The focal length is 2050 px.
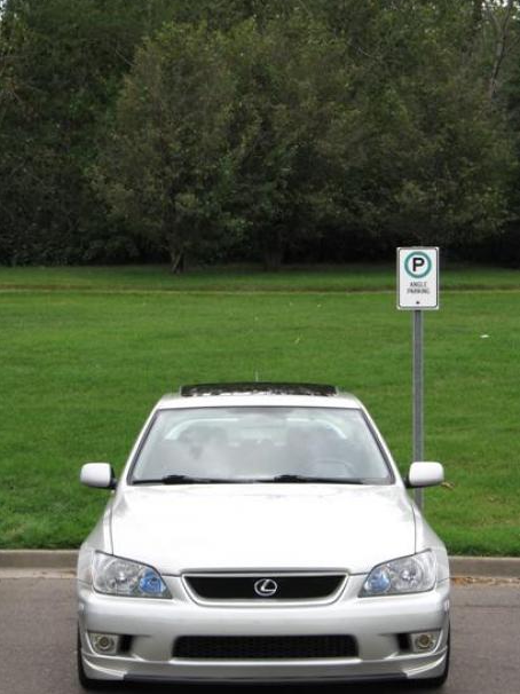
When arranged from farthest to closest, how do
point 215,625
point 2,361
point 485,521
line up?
point 2,361
point 485,521
point 215,625

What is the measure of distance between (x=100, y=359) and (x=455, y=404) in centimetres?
735

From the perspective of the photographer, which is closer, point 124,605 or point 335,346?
point 124,605

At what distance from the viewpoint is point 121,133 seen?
70964mm

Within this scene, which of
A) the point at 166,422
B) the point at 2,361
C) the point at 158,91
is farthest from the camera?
the point at 158,91

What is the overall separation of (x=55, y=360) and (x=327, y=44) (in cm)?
4707

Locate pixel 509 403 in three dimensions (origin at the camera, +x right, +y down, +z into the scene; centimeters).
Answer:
(302, 69, 2485)

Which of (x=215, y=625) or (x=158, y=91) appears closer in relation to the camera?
(x=215, y=625)

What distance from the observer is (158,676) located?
9177 millimetres

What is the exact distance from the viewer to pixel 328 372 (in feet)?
93.7

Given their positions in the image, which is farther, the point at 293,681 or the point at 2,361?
the point at 2,361

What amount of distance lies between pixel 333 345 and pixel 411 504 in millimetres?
22554

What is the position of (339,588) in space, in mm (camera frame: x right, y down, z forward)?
(356, 1078, 9157)

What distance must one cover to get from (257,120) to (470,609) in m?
57.5

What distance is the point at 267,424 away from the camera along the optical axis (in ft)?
39.4

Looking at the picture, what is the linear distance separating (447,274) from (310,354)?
42.0 metres

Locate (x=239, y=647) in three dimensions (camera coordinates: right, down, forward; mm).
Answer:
(-89, 1331, 9067)

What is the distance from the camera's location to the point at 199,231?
68.3 metres

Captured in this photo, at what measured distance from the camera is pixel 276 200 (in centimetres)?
7270

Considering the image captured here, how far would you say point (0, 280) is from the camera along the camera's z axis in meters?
63.5

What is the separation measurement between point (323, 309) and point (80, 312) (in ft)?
17.3

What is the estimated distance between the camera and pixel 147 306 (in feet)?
151

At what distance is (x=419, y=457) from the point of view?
15566mm
